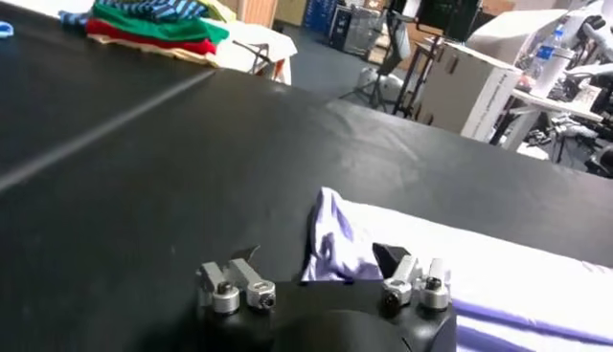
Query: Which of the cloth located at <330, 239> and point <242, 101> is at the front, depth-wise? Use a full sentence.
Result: In this photo, of the cloth located at <330, 239> and point <242, 101>, the one closer to the camera is the cloth located at <330, 239>.
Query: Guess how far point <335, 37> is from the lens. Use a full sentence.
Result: The distance between the lens and point <335, 37> is 6154 mm.
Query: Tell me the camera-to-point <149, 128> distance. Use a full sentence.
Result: The z-distance from the camera to point <149, 128> is 350 mm.
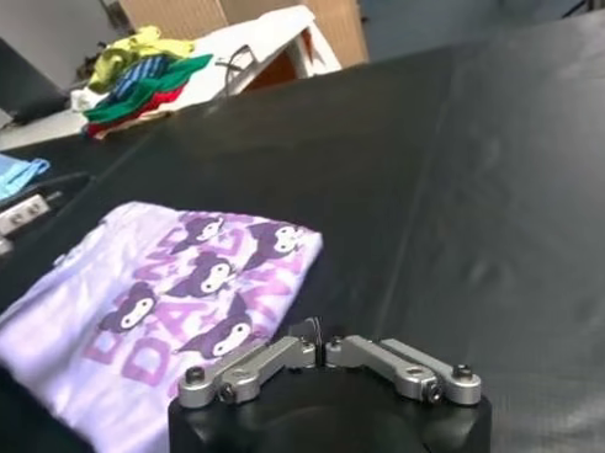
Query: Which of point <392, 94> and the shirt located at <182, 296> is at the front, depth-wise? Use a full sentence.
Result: In this photo, of point <392, 94> and the shirt located at <182, 296>, the one closer to the camera is the shirt located at <182, 296>.
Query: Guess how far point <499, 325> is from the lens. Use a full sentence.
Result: The distance between the lens and point <499, 325> is 221 mm.
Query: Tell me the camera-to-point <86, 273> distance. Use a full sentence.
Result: The z-distance from the camera to point <86, 273> is 360 mm.
